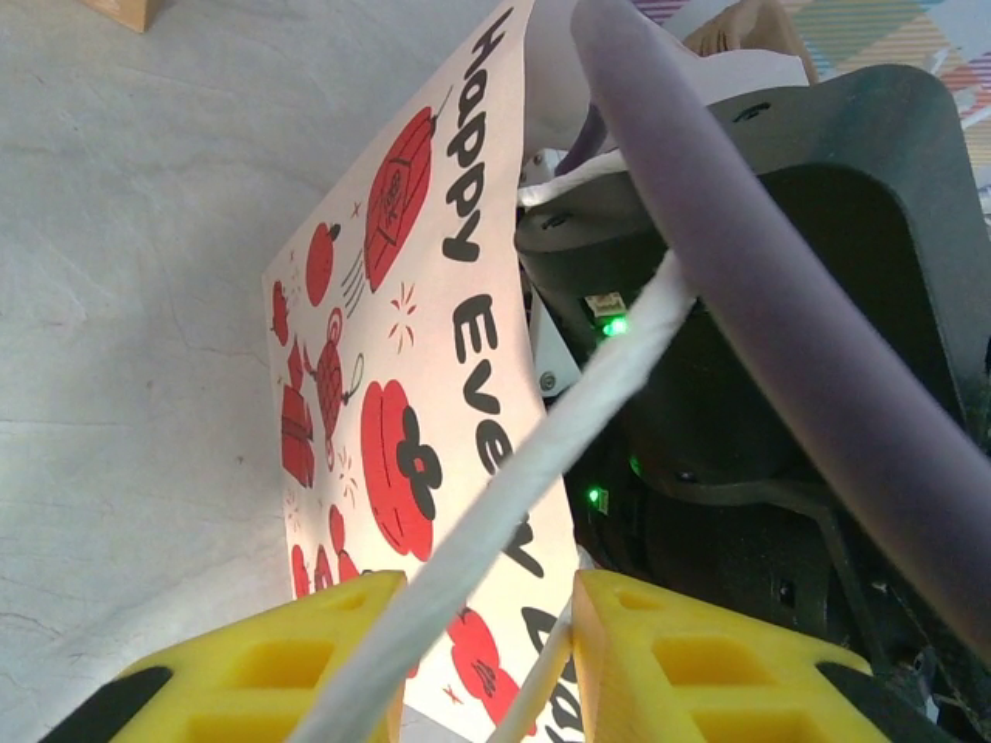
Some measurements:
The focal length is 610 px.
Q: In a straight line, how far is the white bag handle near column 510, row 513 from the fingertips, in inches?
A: 1.4 in.
